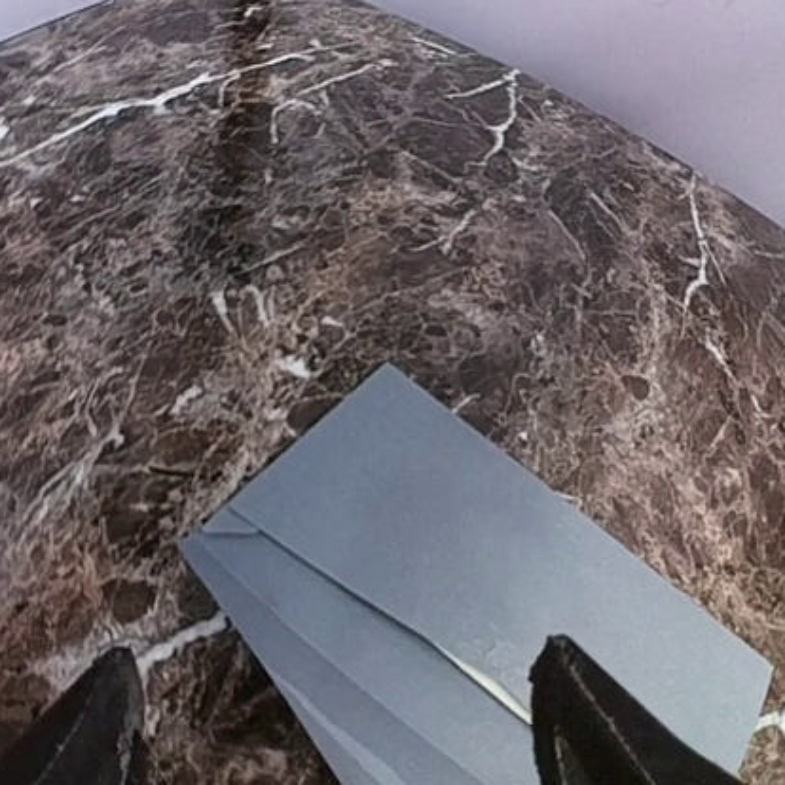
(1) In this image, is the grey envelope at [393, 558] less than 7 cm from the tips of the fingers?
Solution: No
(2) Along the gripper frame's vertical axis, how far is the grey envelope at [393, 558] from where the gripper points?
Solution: Down: 7.1 cm
